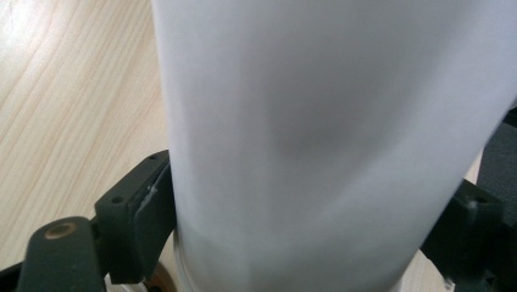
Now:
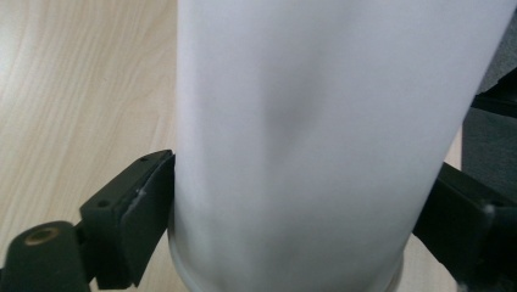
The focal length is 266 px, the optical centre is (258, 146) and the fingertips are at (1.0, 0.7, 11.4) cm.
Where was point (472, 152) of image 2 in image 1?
[490, 162]
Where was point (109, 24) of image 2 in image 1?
out of view
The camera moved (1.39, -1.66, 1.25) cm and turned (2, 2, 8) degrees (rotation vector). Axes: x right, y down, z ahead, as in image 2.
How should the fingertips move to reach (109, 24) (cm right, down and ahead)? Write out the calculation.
Match in image 1: out of view, so can't triangulate
Estimated depth ≈ 21.6 cm
Right of the camera ≈ -12.3 cm
Down from the camera ≈ -10.0 cm
Offset = (right, down, depth) - fingertips = (-12.3, -10.0, 21.6) - (1.0, 0.7, 11.4) = (-13.3, -10.7, 10.2) cm
Between the fingers? no
